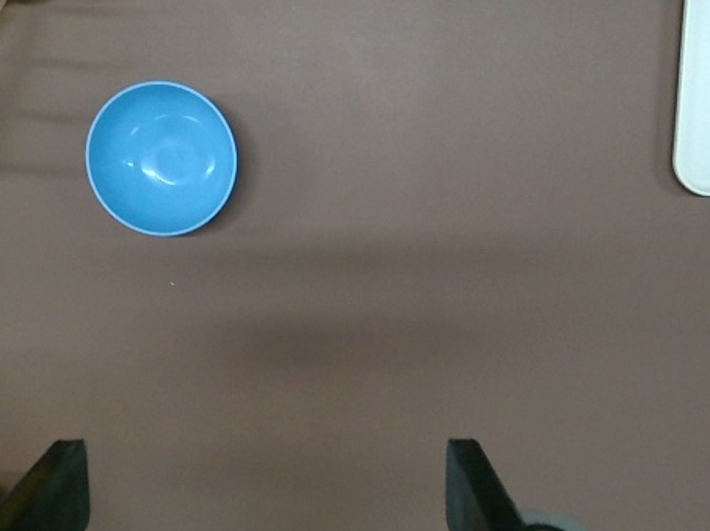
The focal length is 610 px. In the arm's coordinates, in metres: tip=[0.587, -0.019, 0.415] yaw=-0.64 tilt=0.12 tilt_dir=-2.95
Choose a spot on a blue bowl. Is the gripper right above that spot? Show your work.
Blue bowl: at (162, 146)
Spot straight below the gripper: (332, 210)
Error right in the picture ≈ -0.157 m
Error up in the picture ≈ 0.064 m
Picture right, in the arm's axes = (cos(yaw), sin(yaw)) = (cos(-0.64), sin(-0.64)) = (0.802, -0.597)
Picture up, in the arm's axes = (-sin(yaw), cos(yaw)) = (0.597, 0.802)
Move = error right × picture right + error up × picture up = -0.157 × (0.802, -0.597) + 0.064 × (0.597, 0.802) = (-0.088, 0.145) m
New position = tip + move = (0.587, -0.019) + (-0.088, 0.145) = (0.499, 0.126) m
Length of the move = √((-0.088)² + 0.145²) = 0.170 m
Lined up (within 0.02 m)? 0.170 ≥ 0.02, so no
